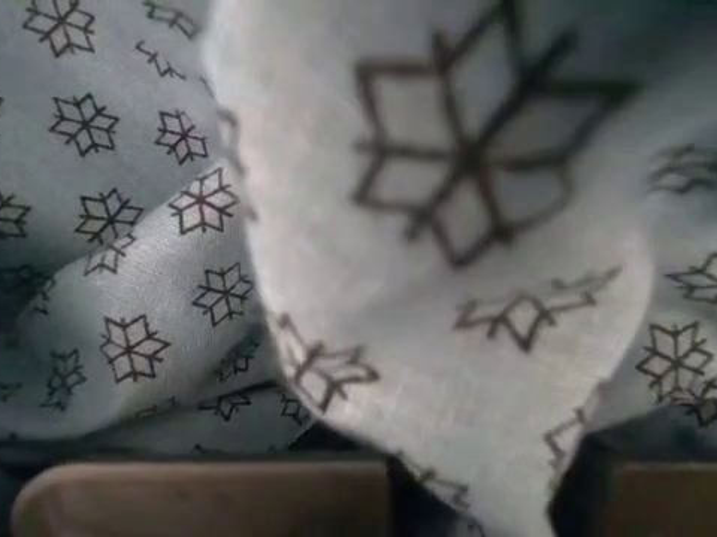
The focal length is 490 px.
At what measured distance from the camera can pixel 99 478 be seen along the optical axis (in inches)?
1.40

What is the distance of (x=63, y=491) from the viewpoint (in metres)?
0.04

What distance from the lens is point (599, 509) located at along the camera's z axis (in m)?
0.04

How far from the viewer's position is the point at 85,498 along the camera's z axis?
3.6 centimetres

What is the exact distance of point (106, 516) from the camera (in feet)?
0.12

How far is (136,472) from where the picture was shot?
0.04m

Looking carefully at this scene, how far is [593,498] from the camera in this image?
4.2cm

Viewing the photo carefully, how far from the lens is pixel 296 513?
0.118ft

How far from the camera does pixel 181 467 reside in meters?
0.04
